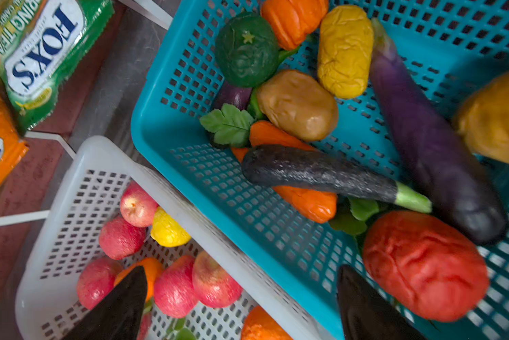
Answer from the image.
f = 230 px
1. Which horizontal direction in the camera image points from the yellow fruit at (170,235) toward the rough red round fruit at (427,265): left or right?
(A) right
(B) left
(A) right
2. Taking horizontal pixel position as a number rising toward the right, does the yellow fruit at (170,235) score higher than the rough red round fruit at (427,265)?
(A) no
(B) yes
(A) no
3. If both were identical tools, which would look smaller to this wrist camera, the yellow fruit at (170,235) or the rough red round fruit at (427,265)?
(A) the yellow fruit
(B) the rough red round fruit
(A) the yellow fruit
